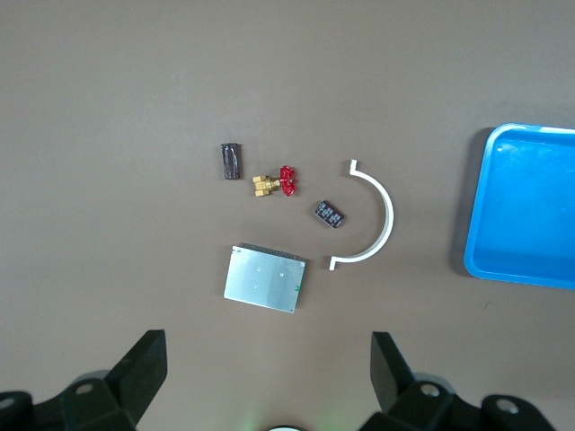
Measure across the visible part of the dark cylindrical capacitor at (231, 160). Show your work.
Physical span ≈ 6.1 cm
Edge pixels: (230, 143), (232, 178)
Span in pixels = √((232 - 230)² + (178 - 143)²) = 35 px
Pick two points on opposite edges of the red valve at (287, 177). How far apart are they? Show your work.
Physical span ≈ 5.1 cm
Edge pixels: (286, 165), (289, 195)
Span in pixels = √((289 - 286)² + (195 - 165)²) = 30 px
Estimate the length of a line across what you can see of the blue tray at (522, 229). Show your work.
Physical span ≈ 26.1 cm
Edge pixels: (518, 282), (535, 126)
Span in pixels = √((535 - 518)² + (282 - 126)²) = 157 px
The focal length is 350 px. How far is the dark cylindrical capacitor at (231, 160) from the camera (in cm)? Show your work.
Distance from the camera = focal length · physical span / span in pixels = 350 · 6.1 / 35 = 61.0 cm
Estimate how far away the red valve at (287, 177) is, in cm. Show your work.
Distance from the camera = focal length · physical span / span in pixels = 350 · 5.1 / 30 = 59.5 cm
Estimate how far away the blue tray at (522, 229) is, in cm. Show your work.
Distance from the camera = focal length · physical span / span in pixels = 350 · 26.1 / 157 = 58.2 cm
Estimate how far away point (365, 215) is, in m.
0.62
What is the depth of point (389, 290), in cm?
64.4
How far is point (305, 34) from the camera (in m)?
0.58
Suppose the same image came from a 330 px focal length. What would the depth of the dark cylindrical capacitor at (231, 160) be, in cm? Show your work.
Distance from the camera = focal length · physical span / span in pixels = 330 · 6.1 / 35 = 57.5 cm
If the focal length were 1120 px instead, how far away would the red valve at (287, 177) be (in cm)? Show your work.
Distance from the camera = focal length · physical span / span in pixels = 1120 · 5.1 / 30 = 190.4 cm
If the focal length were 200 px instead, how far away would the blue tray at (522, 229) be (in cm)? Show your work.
Distance from the camera = focal length · physical span / span in pixels = 200 · 26.1 / 157 = 33.2 cm
